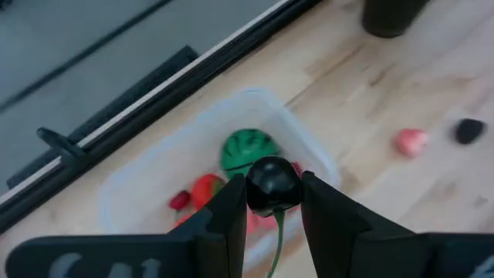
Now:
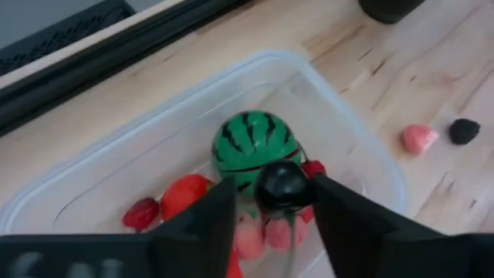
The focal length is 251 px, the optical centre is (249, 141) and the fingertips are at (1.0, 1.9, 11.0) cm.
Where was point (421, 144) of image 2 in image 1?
[410, 146]
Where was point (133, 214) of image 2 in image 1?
[173, 200]
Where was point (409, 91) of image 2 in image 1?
[410, 97]
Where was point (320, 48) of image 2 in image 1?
[320, 71]
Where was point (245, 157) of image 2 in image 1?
[232, 161]
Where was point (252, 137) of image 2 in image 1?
[239, 146]
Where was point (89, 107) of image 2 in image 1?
[150, 135]
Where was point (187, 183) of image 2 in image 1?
[206, 180]
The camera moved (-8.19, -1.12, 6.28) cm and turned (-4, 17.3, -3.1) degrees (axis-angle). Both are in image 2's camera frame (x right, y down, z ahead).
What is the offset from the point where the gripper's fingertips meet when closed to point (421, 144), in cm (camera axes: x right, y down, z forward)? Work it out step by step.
Match in image 1: (410, 146)
Lens distortion: small
With the camera's turn undone = (410, 146) rotated by (4, -17.3, 3.1) degrees = (318, 135)
Shift in x = 318 - 421 = -103 px
Pixels from centre = 318 - 249 = 69 px
Depth = (focal length × move right - pixels from centre × move ahead) / shift = (251 × (-8.19) - 69 × 6.28) / (-103) = (-2055.69 - 433.32) / (-103) = -2489.01 / (-103) = 24.2 cm
Right of the camera ≈ 16.8 cm
Down from the camera ≈ 0.3 cm
Offset = (right, down, depth) - fingertips = (16.8, 0.3, 24.2) - (1.0, 1.9, 11.0) = (15.8, -1.6, 13.2) cm
Is that point where the fingertips would close? no
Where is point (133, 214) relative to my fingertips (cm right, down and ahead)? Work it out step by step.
Match in image 1: (173, 200)
Lens distortion: small
With the camera's turn undone = (173, 200) rotated by (4, -17.3, 3.1) degrees = (77, 182)
Shift in x = 77 - 133 = -56 px
Pixels from centre = 77 - 249 = -172 px
Depth = (focal length × move right - pixels from centre × move ahead) / shift = (251 × (-8.19) - (-172) × 6.28) / (-56) = (-2055.69 - (-1080.16)) / (-56) = -975.53 / (-56) = 17.4 cm
Right of the camera = (x - centre x) × depth / focal length = (133 - 249) × 17.4 / 251 = -8.0 cm
Down from the camera = (y - centre y) × depth / focal length = (214 - 141) × 17.4 / 251 = 5.1 cm
Offset = (right, down, depth) - fingertips = (-8.0, 5.1, 17.4) - (1.0, 1.9, 11.0) = (-9.0, 3.2, 6.4) cm
Is that point where the fingertips would close? no
